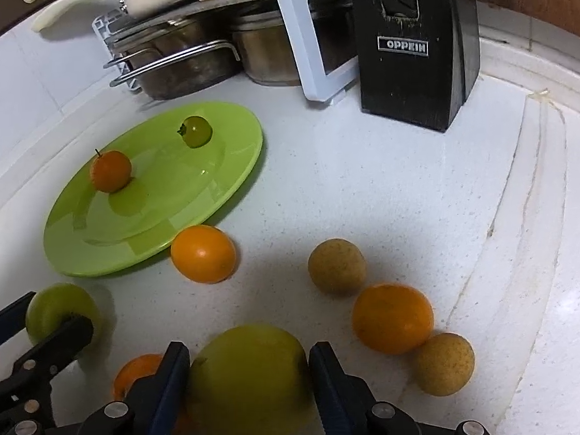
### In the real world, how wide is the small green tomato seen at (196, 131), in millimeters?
Maybe 28 mm.

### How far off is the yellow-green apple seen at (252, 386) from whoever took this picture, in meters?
Its depth is about 0.102 m.

